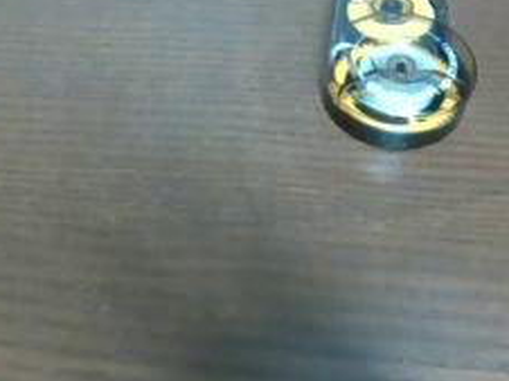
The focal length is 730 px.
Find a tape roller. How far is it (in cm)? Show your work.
Location: (399, 73)
Edges: (331, 29), (468, 52)
Size in pixels = √((468 - 331)² + (52 - 29)²) = 139 px
Actual size ≈ 4.5 cm
Distance = focal length × actual size / size in pixels = 730 × 4.5 / 139 = 23.6 cm
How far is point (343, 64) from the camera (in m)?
0.23
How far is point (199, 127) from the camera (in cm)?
23.6
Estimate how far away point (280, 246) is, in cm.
21.3
